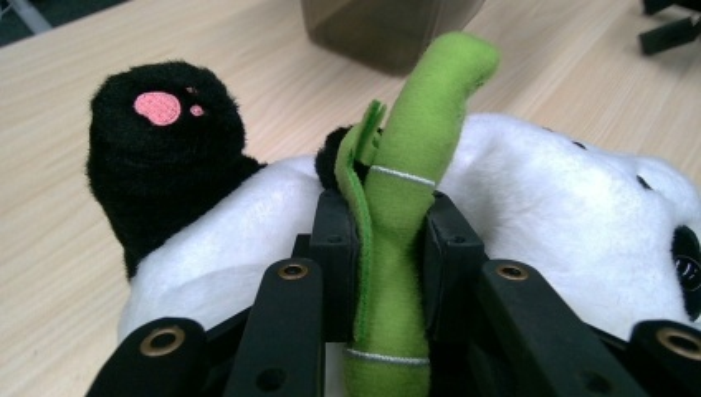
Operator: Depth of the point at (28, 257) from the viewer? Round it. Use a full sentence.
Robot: The range from the camera to the point at (28, 257) is 8 inches.
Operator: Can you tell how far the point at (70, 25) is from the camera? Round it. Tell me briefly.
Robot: The point at (70, 25) sits 14 inches from the camera.
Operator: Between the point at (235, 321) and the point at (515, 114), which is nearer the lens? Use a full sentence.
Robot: Checking the point at (515, 114) against the point at (235, 321), the one with less depth is the point at (235, 321).
